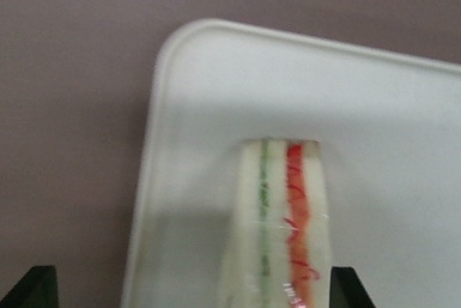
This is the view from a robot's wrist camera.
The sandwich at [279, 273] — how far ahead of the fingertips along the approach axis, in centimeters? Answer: 7.1 centimeters from the fingertips.
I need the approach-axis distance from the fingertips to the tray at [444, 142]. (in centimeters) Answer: That'd be 14.3 centimeters.
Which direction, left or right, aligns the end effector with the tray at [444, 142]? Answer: Going by the photo, right.
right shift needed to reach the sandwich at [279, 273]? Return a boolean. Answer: True
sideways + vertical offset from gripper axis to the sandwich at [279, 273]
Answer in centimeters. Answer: The gripper should go 3.7 centimeters to the right and 3.8 centimeters down.
